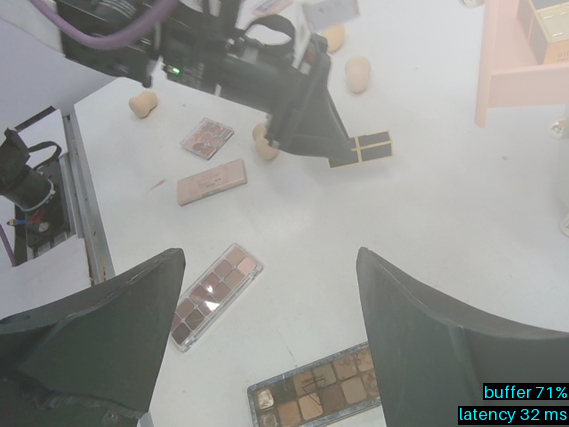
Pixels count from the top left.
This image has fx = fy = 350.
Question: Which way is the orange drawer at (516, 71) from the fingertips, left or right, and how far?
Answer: 14.2 cm to the right.

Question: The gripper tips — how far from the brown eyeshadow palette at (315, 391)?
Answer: Approx. 22.4 cm.

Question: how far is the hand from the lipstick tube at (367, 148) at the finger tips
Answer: Approx. 27.5 cm.

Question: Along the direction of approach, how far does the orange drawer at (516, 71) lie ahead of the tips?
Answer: Approx. 11.5 cm.

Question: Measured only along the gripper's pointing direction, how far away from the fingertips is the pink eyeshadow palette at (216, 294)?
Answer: Approx. 10.6 cm.

